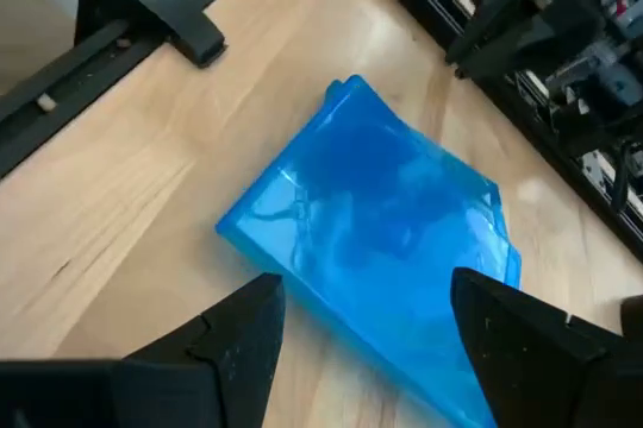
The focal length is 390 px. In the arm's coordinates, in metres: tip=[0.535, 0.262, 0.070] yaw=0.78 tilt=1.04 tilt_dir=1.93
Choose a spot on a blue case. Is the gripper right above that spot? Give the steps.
Blue case: pixel (367, 213)
Where the gripper would land: (262, 334)
Offset right in the image ~ 0.039 m
Offset up in the image ~ 0.060 m
Image right, in the arm's axes = (cos(yaw), sin(yaw)) = (cos(0.78), sin(0.78)) = (0.711, 0.703)
Image up, in the arm's axes = (-sin(yaw), cos(yaw)) = (-0.703, 0.711)
Move = offset right * image right + offset up * image up = 0.039 * (0.711, 0.703) + 0.060 * (-0.703, 0.711) = (-0.014, 0.070) m
New position = tip + move = (0.535, 0.262) + (-0.014, 0.070) = (0.521, 0.332) m
Distance to move = sqrt((-0.014)**2 + 0.070**2) = 0.071 m
Lined up (within 0.02 m)? 0.071 >= 0.02, so no
